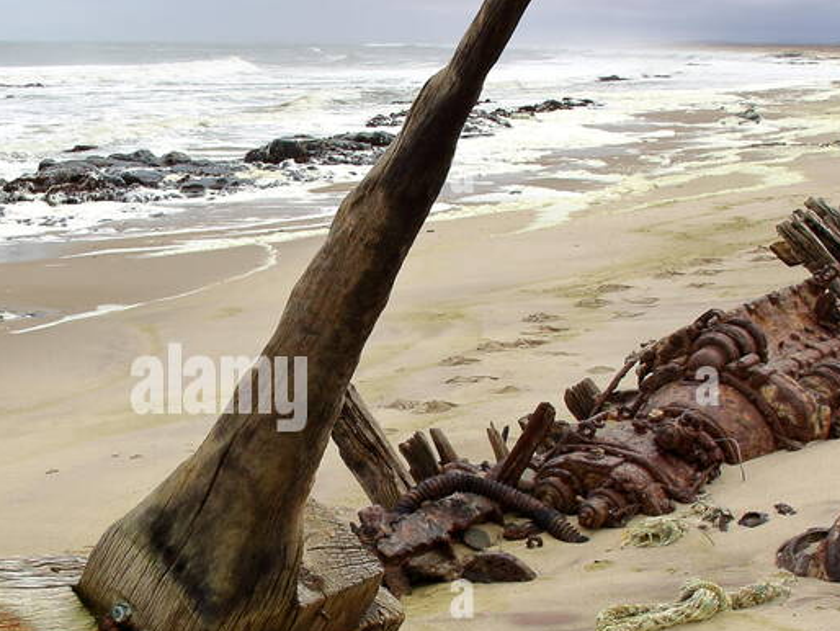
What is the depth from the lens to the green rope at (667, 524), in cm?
550.4
